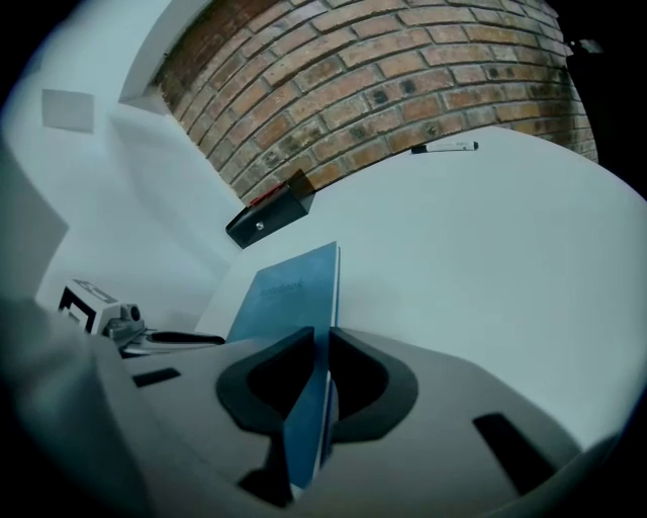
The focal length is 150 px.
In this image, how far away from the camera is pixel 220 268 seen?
0.362 metres

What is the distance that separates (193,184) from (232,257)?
0.810 ft

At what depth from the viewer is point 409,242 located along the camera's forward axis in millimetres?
135

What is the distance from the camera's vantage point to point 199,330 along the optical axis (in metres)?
0.243

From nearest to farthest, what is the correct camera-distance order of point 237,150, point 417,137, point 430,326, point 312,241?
1. point 430,326
2. point 312,241
3. point 417,137
4. point 237,150

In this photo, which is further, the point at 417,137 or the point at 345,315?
the point at 417,137

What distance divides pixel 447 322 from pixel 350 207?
0.705 feet

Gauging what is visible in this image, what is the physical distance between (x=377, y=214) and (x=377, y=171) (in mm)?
185

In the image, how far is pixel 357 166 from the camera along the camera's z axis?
37.3 centimetres

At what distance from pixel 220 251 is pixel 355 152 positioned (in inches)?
17.68

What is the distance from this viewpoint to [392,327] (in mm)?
94

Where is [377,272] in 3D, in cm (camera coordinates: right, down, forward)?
(5.0, 1.6, 13.3)

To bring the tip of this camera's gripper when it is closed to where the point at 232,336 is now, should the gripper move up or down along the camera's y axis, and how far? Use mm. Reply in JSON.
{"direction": "down", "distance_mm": 45}

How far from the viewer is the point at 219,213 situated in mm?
403

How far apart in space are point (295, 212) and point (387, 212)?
0.692ft

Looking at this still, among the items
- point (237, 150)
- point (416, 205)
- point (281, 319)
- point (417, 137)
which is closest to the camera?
point (281, 319)

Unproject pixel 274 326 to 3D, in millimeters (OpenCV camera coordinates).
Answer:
(-48, 71, 140)

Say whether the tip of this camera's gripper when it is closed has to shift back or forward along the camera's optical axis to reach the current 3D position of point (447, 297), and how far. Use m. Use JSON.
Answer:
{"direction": "back", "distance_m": 0.021}

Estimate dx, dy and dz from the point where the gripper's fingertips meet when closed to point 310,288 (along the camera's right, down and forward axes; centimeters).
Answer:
(-0.4, -2.1, 3.8)

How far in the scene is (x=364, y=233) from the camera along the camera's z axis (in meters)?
0.182

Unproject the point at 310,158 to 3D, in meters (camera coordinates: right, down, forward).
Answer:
(-0.031, -0.262, 0.373)

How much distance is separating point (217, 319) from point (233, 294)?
2.09 inches

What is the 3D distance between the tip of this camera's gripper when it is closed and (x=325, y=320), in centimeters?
1.6

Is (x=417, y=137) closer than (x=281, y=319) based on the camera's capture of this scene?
No

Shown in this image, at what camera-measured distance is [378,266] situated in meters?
0.137

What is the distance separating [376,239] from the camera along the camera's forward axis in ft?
0.535

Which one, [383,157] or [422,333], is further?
[383,157]
